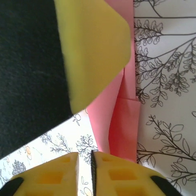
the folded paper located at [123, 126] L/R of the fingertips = right
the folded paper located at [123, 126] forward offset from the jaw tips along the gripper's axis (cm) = 1.4
